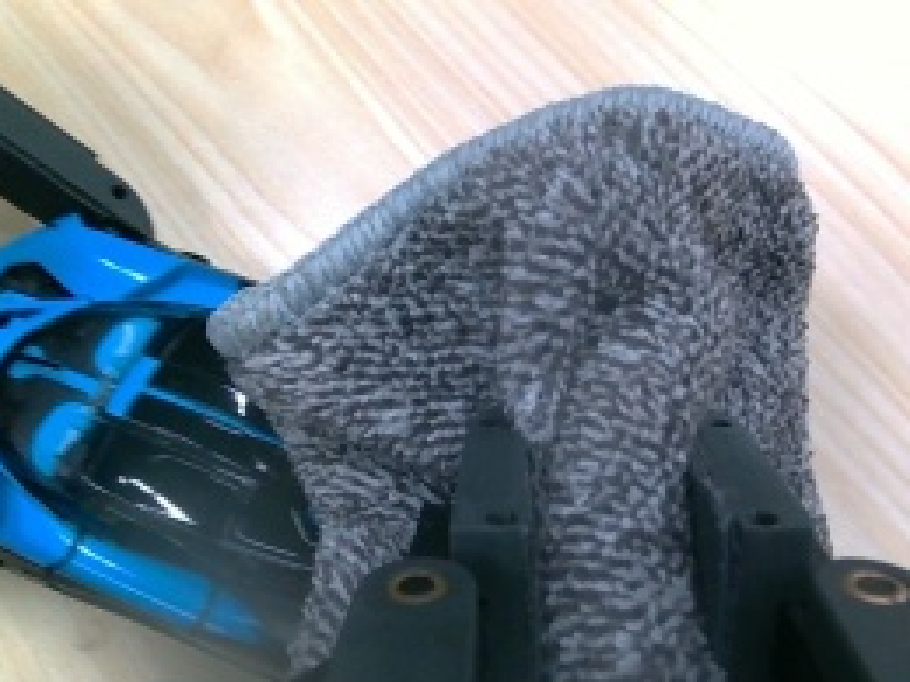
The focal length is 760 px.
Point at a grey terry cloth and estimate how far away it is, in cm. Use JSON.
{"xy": [565, 288], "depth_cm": 9.1}
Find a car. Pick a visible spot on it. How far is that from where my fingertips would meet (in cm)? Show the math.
Where the fingertips would meet: pixel (590, 463), depth ≈ 11.2 cm
Car: pixel (61, 442), depth ≈ 13.0 cm
Forward = object depth − fingertip depth = 13.0 − 11.2 = 1.8 cm
Right of the fingertips ≈ -9.0 cm
Down from the fingertips ≈ -0.2 cm
Straight-line distance = √(forward² + right² + down²) = √(1.8² + (-9.0)² + (-0.2)²) = 9.2 cm
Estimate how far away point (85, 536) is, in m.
0.12
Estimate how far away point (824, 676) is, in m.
0.07
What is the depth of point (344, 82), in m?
0.20
